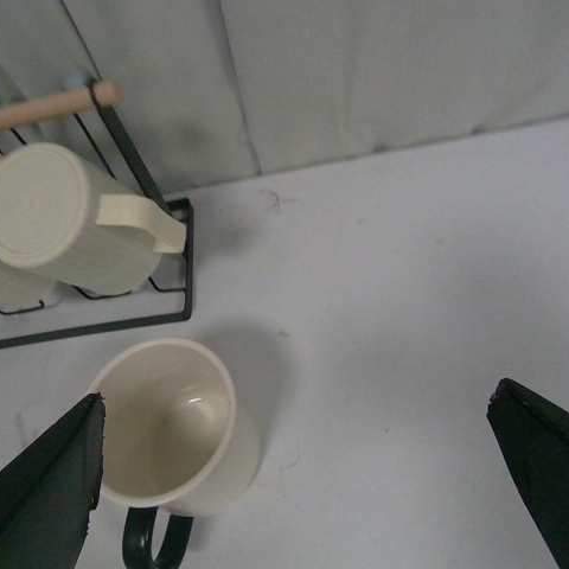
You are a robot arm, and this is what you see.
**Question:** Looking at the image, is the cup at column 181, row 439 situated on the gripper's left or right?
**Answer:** left

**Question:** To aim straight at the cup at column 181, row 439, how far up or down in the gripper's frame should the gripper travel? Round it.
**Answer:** down: 19 centimetres

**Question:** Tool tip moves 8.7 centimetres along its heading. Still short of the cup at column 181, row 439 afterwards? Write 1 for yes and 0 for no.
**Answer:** 1

